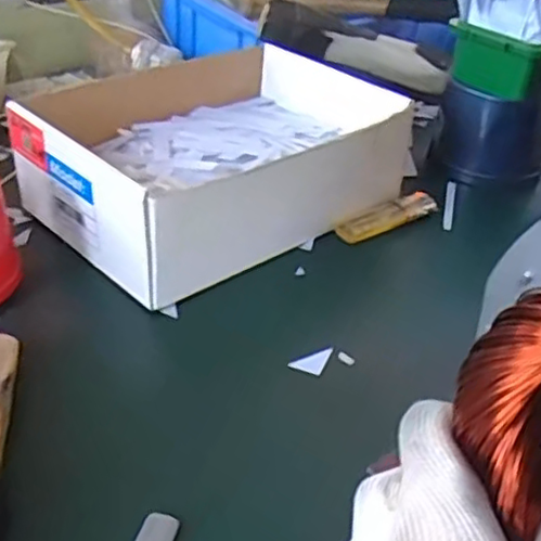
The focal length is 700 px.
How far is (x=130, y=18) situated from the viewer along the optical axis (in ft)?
2.482

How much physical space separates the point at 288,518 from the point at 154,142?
28.3cm

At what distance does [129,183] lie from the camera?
0.391 metres

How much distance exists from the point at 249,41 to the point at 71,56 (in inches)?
8.62

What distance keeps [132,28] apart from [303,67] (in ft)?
0.807

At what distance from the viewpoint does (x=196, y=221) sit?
0.413m

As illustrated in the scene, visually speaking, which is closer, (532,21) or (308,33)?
(532,21)

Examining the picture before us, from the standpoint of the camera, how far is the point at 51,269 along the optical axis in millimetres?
463

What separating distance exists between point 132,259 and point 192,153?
0.118 meters

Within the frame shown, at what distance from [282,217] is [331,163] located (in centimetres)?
4.9

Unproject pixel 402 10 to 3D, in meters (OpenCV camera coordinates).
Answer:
(0.128, -0.253, 0.684)

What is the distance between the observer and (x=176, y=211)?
1.295ft

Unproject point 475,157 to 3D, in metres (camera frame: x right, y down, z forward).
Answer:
(0.174, -0.096, 0.594)

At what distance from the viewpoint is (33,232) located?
0.502m

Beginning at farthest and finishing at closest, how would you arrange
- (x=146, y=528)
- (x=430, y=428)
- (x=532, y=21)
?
(x=532, y=21) > (x=146, y=528) > (x=430, y=428)

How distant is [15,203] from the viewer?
0.524m

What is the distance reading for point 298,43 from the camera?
23.77 inches

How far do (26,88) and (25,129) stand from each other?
27.0cm

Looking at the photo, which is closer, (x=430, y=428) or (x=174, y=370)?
(x=430, y=428)

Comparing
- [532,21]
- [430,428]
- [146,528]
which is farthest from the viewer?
[532,21]

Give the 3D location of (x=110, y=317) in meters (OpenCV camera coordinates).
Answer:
(-0.096, 0.028, 0.418)

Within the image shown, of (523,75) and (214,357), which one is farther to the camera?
(523,75)

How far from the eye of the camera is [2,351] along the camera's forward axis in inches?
14.33
